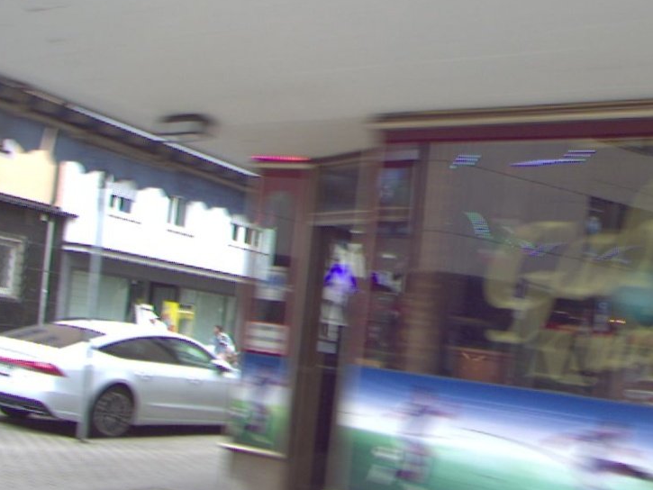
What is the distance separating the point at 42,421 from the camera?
41.2 ft

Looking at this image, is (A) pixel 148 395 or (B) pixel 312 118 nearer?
(B) pixel 312 118

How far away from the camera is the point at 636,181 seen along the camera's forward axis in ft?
25.0

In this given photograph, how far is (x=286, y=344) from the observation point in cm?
624

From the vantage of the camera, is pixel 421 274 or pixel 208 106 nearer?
pixel 421 274

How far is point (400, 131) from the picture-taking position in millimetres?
4671

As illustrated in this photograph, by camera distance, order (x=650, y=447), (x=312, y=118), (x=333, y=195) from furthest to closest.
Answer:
1. (x=333, y=195)
2. (x=312, y=118)
3. (x=650, y=447)

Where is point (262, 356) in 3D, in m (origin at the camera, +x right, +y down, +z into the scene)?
(-0.43, 0.75, 6.26)

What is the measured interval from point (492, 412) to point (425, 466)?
448 mm

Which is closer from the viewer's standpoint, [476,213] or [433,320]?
[433,320]

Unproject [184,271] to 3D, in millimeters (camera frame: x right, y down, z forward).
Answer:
(-4195, 837, 27851)

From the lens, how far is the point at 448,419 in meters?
4.31

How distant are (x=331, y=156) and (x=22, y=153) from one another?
2.46m

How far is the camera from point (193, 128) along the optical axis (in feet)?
18.6

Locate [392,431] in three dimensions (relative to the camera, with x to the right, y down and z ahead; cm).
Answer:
(34, 92, 450)

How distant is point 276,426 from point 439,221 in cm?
217

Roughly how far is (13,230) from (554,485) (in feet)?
69.7

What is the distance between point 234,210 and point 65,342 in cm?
384

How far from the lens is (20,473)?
780 cm

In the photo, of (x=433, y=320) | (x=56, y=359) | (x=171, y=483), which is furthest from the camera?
(x=56, y=359)

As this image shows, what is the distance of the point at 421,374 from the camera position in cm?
461

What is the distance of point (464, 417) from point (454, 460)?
0.69 feet

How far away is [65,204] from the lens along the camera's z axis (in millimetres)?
24359
